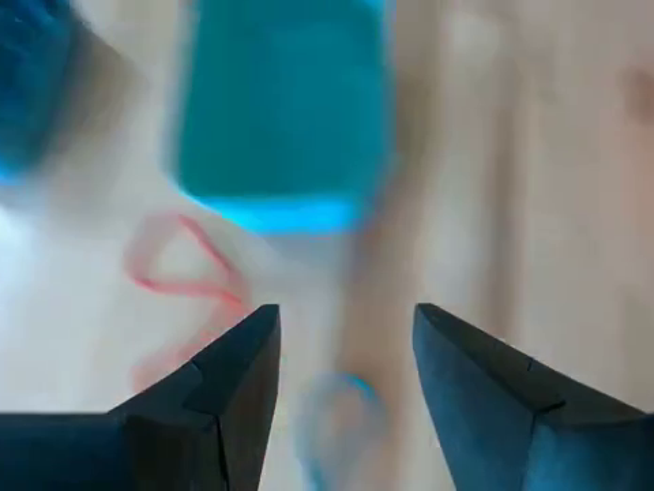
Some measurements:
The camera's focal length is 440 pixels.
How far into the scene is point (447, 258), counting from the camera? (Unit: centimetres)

22.8 cm

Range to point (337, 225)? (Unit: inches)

9.1 in

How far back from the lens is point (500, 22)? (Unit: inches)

10.6 in

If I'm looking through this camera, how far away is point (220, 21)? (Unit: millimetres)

254 mm

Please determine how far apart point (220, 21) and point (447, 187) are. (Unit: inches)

6.4 in

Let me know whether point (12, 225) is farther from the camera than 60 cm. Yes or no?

no

